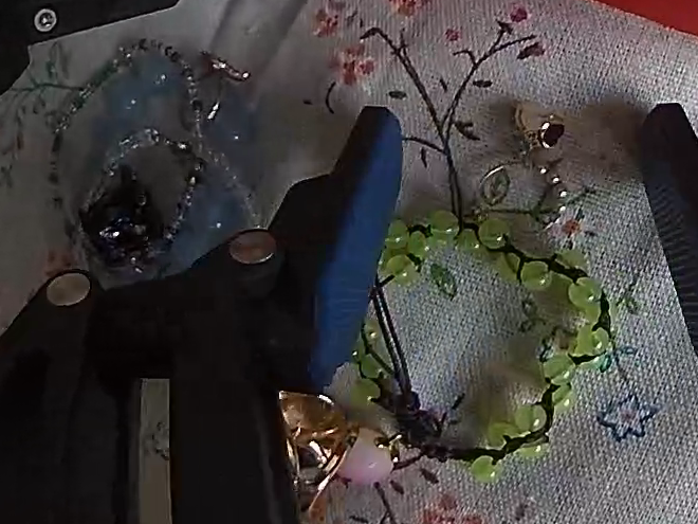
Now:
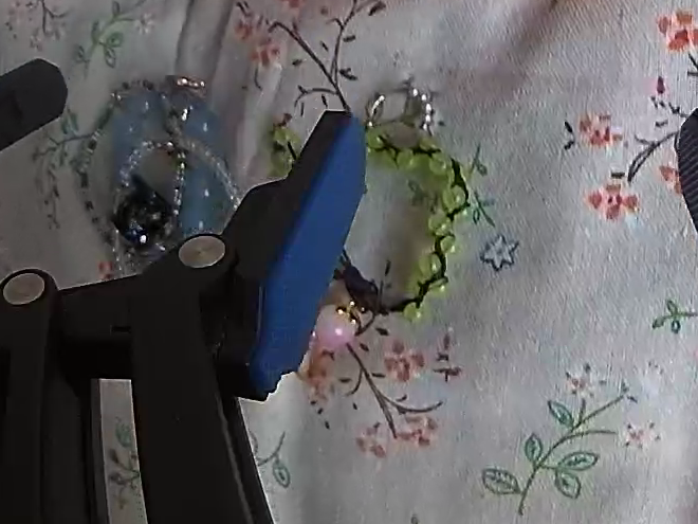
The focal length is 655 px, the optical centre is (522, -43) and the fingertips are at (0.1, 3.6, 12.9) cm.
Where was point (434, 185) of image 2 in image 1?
[561, 315]
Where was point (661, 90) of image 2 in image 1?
out of view
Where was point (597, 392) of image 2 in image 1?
out of view
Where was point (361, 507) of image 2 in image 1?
out of view
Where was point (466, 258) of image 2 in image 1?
[578, 416]
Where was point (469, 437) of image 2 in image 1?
out of view
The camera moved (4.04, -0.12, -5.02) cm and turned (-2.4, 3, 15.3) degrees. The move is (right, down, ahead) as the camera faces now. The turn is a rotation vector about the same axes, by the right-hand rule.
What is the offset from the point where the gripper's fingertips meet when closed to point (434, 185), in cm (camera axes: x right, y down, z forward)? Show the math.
Same point in image 1: (561, 315)
Lens distortion: too large to triangulate
Depth by eye ≈ 16.2 cm
Right of the camera ≈ -2.3 cm
Down from the camera ≈ 5.9 cm
From the fingertips = (right, down, depth) - fingertips = (-2.3, 5.9, 16.2) - (0.1, 3.6, 12.9) = (-2.4, 2.3, 3.3) cm
Would the fingertips close on that exact spot? no
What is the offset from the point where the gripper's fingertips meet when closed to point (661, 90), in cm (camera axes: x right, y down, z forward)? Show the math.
Same point in image 1: out of view, so can't triangulate
Depth by eye ≈ 15.8 cm
Right of the camera ≈ 3.5 cm
Down from the camera ≈ 3.3 cm
From the fingertips = (right, down, depth) - fingertips = (3.5, 3.3, 15.8) - (0.1, 3.6, 12.9) = (3.4, -0.3, 2.9) cm
Would the fingertips close on that exact spot? no
